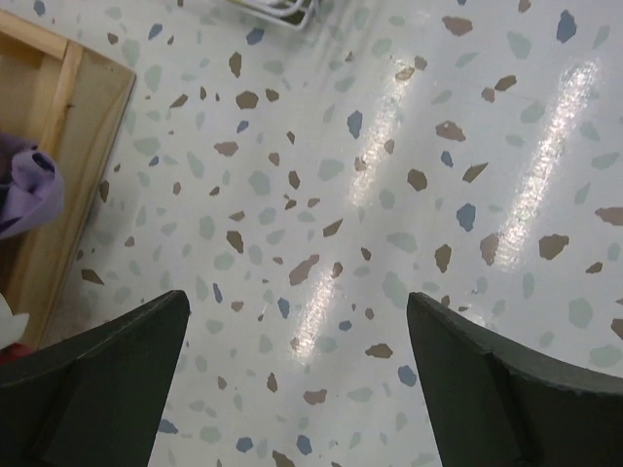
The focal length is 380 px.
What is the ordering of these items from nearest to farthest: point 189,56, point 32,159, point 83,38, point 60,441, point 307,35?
point 60,441 < point 32,159 < point 307,35 < point 189,56 < point 83,38

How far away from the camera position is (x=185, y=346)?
0.319m

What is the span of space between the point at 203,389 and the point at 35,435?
0.269 metres

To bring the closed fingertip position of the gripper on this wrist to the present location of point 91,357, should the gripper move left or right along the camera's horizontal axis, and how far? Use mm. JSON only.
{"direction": "left", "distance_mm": 42}

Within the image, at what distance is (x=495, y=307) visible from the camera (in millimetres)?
257

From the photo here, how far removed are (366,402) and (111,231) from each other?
10.20 inches

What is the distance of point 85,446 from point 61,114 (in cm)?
27.5

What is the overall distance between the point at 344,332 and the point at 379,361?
33 millimetres

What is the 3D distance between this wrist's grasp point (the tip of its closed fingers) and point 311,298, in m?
0.143

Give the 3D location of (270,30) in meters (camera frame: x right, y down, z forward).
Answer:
(-0.037, -0.159, 0.290)

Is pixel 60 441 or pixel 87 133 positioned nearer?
pixel 60 441

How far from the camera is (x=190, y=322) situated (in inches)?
12.47

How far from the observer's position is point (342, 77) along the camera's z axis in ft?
0.912

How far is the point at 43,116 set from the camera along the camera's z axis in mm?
339

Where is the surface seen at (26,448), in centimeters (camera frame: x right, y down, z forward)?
(-5.1, 3.7, 6.6)

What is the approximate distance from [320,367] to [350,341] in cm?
3.2

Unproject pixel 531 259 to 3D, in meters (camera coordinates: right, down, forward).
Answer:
(0.142, 0.015, 0.251)

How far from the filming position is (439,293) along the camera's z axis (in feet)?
0.874

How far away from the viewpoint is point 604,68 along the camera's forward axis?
0.236 meters

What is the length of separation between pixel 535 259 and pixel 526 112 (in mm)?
98

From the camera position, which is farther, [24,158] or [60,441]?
[24,158]

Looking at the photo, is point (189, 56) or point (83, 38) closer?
point (189, 56)

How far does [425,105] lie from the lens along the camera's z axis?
264 mm

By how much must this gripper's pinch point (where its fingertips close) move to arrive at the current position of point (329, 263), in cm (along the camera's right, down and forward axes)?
(1.7, -0.5, 13.7)

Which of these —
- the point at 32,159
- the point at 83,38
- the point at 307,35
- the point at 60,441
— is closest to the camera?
the point at 60,441

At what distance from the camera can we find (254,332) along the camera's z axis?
303 millimetres

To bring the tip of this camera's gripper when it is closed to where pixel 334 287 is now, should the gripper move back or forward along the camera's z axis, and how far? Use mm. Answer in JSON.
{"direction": "forward", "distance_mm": 137}
